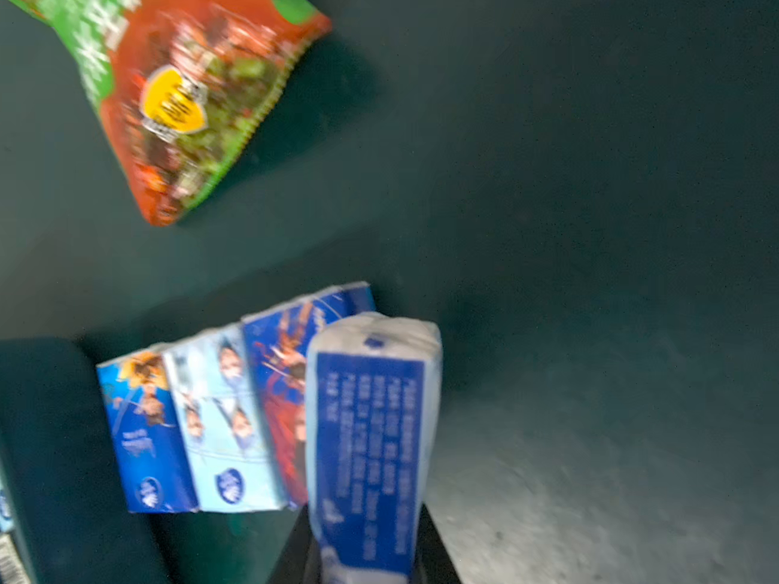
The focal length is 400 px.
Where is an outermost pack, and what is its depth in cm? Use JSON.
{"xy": [188, 31], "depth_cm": 15.2}
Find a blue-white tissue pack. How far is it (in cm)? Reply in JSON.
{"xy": [375, 358], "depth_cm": 6.8}
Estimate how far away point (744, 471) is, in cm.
11.8
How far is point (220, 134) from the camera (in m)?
0.178
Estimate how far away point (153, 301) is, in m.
0.233
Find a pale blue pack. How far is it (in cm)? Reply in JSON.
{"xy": [212, 388], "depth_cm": 17.5}
